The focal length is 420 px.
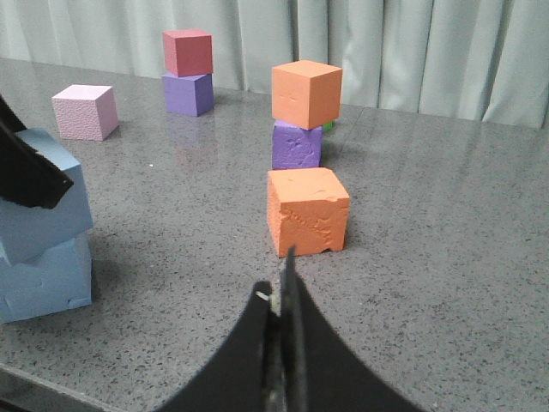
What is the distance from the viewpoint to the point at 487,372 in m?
0.288

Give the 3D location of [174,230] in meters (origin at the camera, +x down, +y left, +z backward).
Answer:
(0.034, 0.097, -0.421)

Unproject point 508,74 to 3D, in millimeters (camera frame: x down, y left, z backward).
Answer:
(-190, -368, -663)

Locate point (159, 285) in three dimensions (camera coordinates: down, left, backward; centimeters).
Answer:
(7.4, 9.3, -35.3)

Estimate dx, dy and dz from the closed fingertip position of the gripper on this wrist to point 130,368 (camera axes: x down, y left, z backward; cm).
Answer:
(8.3, 9.7, -16.8)

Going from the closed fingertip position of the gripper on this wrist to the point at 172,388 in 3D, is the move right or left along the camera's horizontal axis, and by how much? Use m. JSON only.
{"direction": "left", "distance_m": 0.066}

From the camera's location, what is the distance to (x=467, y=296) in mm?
350

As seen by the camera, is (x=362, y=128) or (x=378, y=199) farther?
(x=362, y=128)

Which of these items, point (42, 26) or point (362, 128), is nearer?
point (362, 128)

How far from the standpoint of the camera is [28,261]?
0.298 meters

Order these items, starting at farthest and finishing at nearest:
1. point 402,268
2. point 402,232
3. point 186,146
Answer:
point 186,146, point 402,232, point 402,268

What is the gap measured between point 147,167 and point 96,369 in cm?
29.5

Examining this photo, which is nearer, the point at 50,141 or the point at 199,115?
the point at 50,141

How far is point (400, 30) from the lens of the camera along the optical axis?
0.691 m

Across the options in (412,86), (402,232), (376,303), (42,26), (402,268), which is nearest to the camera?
(376,303)

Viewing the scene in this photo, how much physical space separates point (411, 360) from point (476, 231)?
0.192 metres

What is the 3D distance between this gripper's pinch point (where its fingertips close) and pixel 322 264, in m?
0.268

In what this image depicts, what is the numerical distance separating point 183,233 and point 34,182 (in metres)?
0.172

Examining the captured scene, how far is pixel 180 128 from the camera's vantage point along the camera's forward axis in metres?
0.652

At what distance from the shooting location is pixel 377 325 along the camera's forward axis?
1.051ft

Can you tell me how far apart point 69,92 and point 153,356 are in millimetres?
446

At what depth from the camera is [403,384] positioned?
10.96 inches

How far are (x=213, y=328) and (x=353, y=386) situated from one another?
263mm

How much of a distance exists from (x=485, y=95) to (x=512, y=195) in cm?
26.8

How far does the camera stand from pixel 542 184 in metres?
0.523

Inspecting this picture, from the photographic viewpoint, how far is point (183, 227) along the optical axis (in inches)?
16.69

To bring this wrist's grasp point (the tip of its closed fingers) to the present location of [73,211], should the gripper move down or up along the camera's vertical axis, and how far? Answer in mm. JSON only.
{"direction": "up", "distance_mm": 21}
